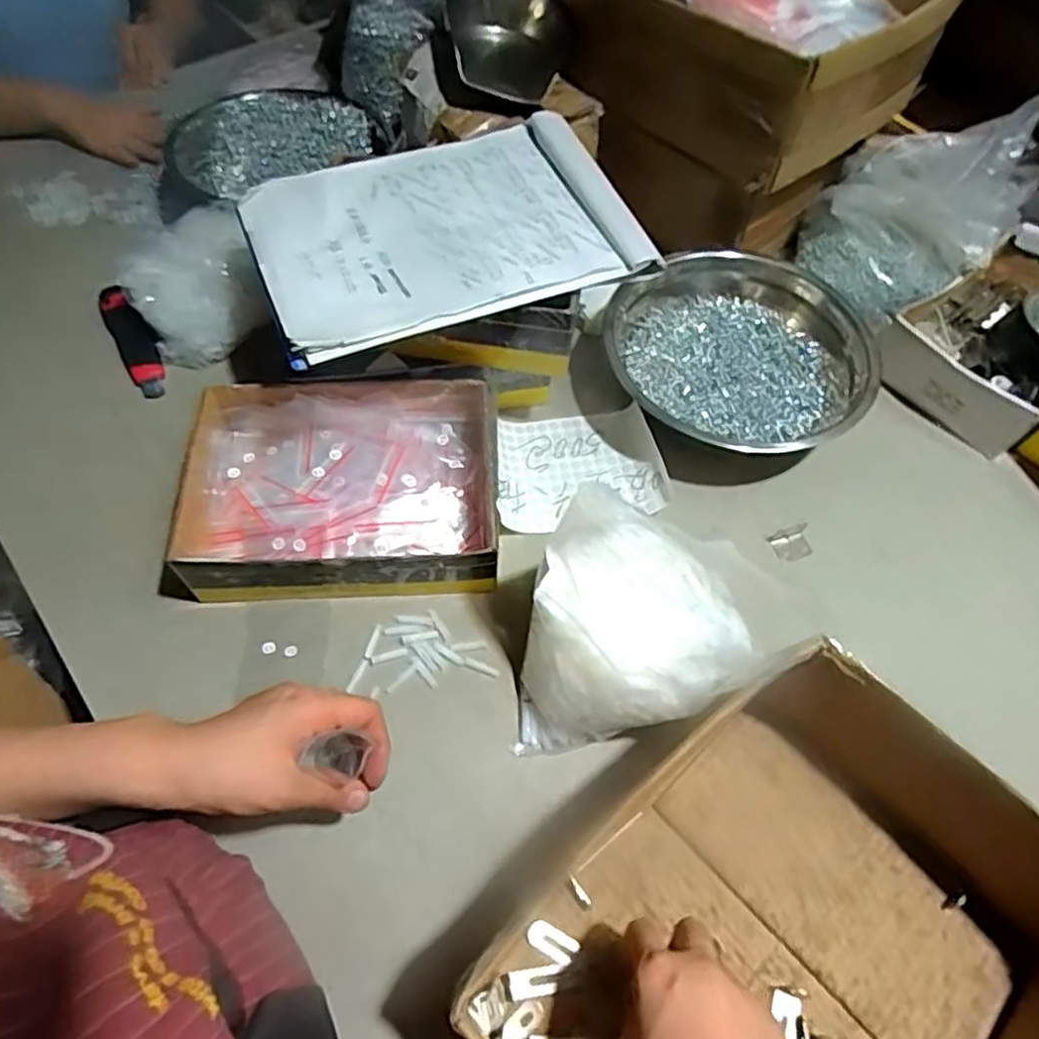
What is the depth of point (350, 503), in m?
0.547
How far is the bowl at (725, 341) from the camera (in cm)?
65.0
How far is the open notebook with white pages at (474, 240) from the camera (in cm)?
57.7
